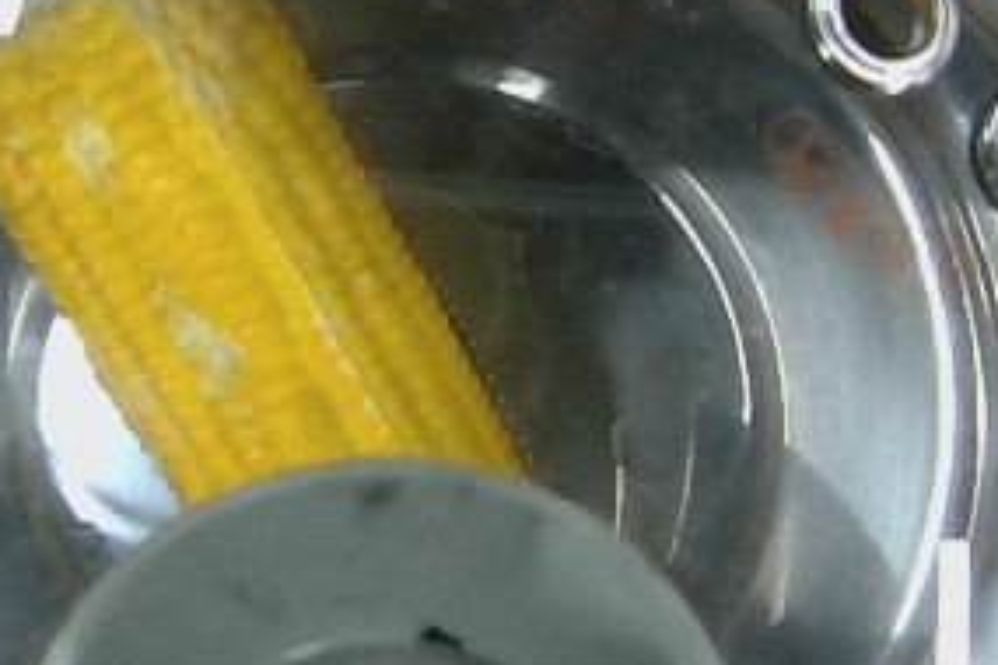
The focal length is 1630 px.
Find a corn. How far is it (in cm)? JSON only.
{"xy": [169, 169], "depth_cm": 23.4}
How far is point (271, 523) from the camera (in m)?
0.152
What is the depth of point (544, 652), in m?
0.144
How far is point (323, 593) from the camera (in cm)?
14.6
